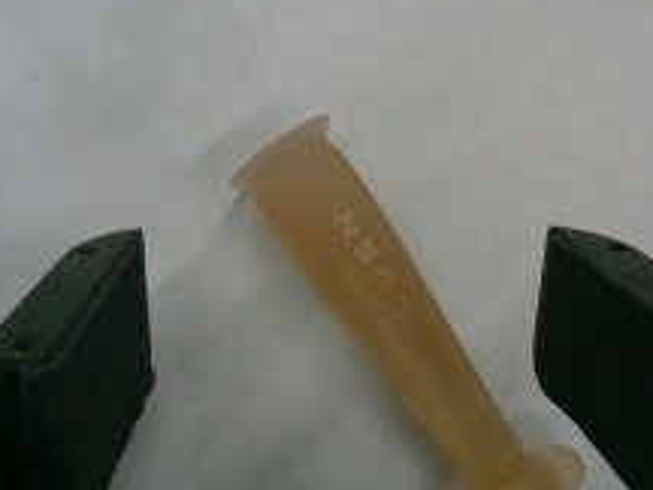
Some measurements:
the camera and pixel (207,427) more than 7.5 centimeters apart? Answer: yep
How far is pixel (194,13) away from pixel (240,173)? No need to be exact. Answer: 4 centimeters
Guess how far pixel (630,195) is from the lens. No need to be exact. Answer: 14 centimeters
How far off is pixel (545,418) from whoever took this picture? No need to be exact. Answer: 13 centimeters
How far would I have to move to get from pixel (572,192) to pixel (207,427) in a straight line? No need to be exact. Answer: 9 centimeters
